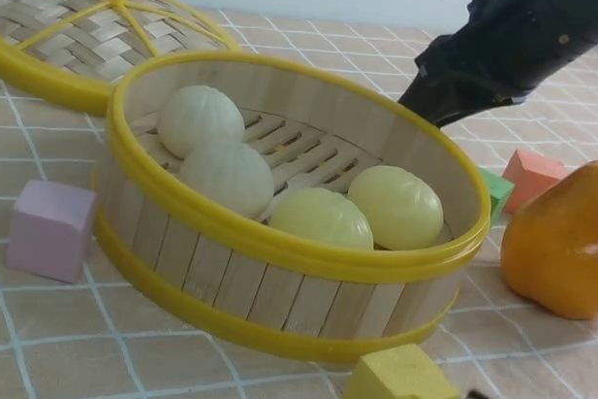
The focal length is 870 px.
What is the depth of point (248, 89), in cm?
58.0
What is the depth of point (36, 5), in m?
0.646
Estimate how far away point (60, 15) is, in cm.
63.7
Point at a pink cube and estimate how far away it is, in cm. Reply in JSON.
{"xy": [52, 210], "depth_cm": 42.4}
